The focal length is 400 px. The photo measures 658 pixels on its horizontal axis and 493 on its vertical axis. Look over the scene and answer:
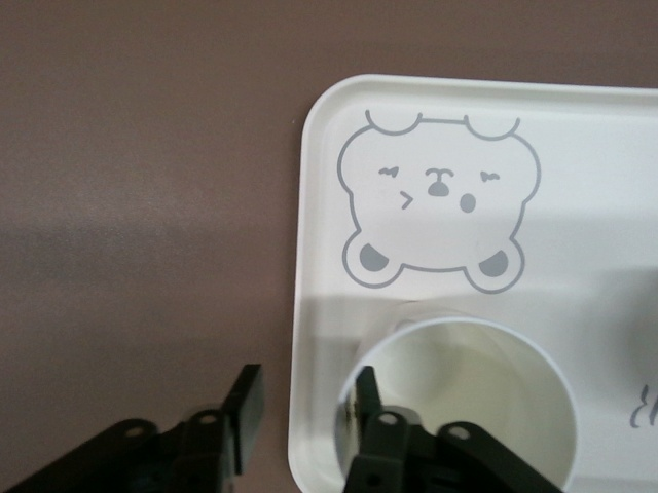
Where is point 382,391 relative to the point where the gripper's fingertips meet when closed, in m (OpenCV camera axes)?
(0.037, 0.012, 0.044)

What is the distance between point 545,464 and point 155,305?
0.631ft

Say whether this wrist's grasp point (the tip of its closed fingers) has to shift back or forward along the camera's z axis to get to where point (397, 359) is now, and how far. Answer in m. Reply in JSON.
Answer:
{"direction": "forward", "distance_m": 0.044}

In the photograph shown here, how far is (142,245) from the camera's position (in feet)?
0.688

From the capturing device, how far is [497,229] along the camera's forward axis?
0.674 feet

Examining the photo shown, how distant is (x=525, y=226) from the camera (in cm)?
20.5

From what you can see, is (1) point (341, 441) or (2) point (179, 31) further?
(2) point (179, 31)

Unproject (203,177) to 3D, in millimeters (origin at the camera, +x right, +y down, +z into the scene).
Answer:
(-68, -39, 208)

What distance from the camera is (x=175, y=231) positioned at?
0.209 m

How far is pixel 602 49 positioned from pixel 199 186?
0.219 meters

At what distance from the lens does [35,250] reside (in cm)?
21.1

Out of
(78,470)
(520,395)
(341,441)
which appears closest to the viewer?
(78,470)

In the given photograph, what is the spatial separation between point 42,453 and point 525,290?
0.902ft

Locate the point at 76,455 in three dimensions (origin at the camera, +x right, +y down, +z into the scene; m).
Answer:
(-0.064, 0.052, 0.100)

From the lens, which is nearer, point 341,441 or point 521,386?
point 341,441

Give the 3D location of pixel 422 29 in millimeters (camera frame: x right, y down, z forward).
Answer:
(46, -114, 203)

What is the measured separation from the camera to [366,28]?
0.666ft

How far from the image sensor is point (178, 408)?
21.4cm

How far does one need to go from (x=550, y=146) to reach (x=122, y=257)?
231mm

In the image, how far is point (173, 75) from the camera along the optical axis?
0.673 ft

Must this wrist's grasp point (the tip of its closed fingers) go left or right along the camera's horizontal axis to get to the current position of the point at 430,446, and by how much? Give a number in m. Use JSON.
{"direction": "right", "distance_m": 0.038}

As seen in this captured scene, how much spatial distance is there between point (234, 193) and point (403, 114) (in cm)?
9.6

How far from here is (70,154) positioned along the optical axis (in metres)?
0.208

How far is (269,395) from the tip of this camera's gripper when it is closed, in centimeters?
5.6

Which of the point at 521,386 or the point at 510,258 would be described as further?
the point at 510,258

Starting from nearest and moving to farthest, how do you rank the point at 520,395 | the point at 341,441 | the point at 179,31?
the point at 341,441
the point at 520,395
the point at 179,31

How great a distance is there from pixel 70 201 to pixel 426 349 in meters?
0.203
